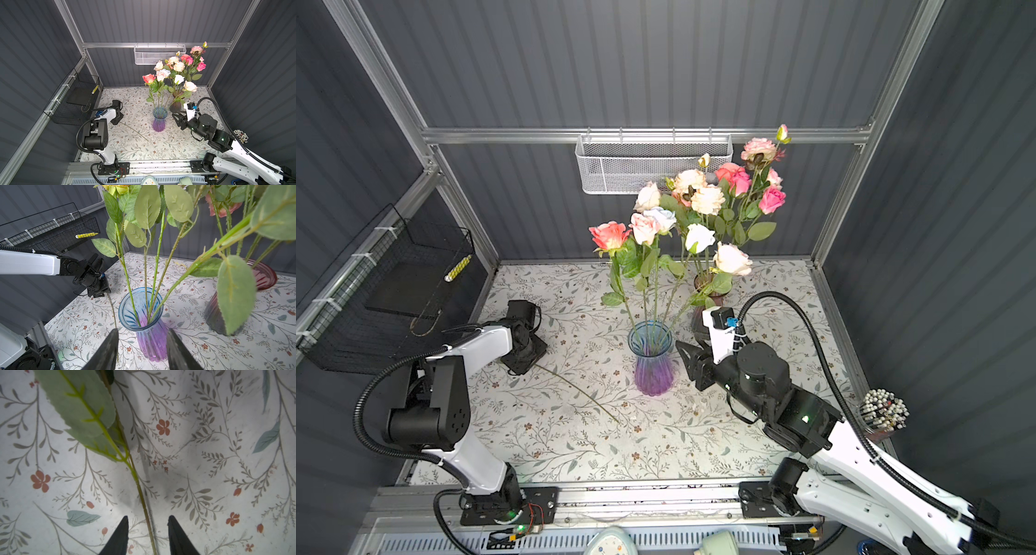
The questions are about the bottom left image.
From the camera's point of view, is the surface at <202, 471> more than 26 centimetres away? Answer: No
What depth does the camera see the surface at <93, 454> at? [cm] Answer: About 9.9 centimetres from the camera.
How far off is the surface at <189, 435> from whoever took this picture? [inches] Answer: I'd estimate 4.1 inches.
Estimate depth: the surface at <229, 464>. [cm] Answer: Estimated at 11.2 centimetres.
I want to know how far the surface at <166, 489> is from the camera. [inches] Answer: 4.3 inches or so.
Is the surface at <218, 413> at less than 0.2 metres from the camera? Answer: Yes
